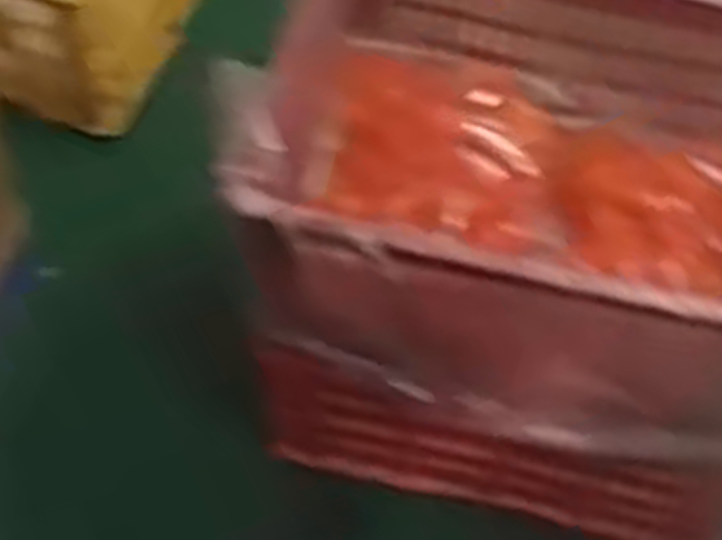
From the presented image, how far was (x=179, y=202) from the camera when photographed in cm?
149.2

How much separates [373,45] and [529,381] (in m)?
0.324

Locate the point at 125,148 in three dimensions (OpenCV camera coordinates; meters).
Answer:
(-0.258, -0.133, 1.532)

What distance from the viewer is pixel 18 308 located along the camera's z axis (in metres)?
1.514

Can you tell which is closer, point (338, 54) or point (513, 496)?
point (338, 54)

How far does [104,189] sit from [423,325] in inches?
20.69

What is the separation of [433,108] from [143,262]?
42.4 cm

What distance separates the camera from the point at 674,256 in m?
1.228

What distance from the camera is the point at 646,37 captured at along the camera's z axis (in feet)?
3.817

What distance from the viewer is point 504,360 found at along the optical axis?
1127 millimetres

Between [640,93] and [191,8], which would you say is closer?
[640,93]

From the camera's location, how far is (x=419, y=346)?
3.747 feet

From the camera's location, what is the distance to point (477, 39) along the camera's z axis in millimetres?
1202

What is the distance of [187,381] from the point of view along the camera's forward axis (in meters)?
1.399

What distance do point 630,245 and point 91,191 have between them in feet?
1.934

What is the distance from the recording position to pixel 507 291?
3.370 feet

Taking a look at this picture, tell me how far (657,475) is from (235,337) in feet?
1.375

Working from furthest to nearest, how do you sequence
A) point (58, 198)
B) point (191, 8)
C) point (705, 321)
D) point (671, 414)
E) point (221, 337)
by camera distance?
point (191, 8), point (58, 198), point (221, 337), point (671, 414), point (705, 321)

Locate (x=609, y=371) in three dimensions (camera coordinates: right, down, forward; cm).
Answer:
(19.8, 8.1, 109.9)

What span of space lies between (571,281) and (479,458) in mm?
368

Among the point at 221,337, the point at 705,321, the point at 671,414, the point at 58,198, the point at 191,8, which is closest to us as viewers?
the point at 705,321

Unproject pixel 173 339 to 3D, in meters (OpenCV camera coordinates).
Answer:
(-0.182, 0.067, 1.373)
